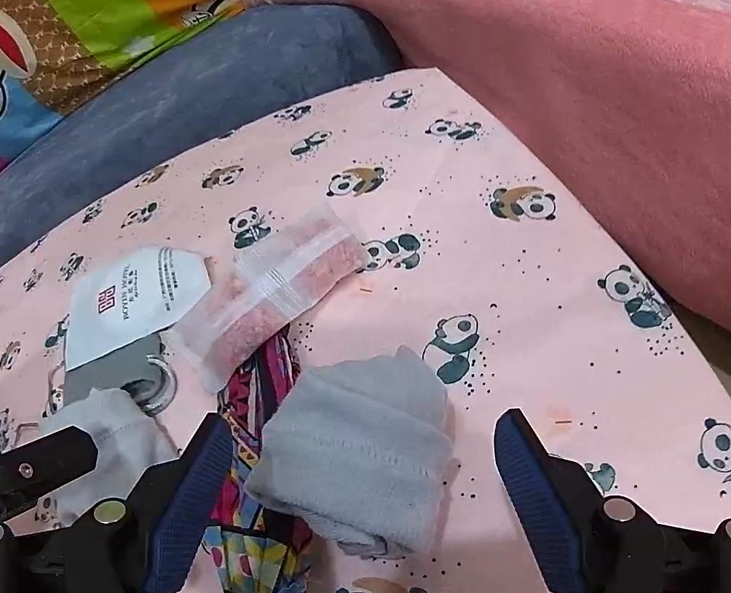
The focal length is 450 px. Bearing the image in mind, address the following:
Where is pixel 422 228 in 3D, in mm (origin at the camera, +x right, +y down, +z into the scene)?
(29, -35, 231)

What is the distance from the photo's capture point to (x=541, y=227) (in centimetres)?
21.0

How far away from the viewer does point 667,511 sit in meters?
0.116

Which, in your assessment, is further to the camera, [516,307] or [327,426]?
[516,307]

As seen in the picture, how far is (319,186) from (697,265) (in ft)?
1.046

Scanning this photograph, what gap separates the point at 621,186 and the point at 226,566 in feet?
1.360

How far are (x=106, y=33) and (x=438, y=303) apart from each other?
872 millimetres

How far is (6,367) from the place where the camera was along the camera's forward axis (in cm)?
27.1

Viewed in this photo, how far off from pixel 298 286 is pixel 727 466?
197 millimetres

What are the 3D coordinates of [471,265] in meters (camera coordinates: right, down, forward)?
(0.049, -0.015, 0.207)

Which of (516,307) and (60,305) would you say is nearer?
(516,307)

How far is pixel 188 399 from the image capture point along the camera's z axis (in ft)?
0.666

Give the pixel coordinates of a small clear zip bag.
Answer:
(274, 291)

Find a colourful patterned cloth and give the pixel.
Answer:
[263, 546]

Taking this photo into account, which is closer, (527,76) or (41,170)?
(527,76)

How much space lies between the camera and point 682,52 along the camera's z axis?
23.1 centimetres

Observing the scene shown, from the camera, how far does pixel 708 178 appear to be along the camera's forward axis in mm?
267

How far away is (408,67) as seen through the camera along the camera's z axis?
62.3 cm

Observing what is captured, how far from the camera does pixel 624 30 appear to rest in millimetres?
264
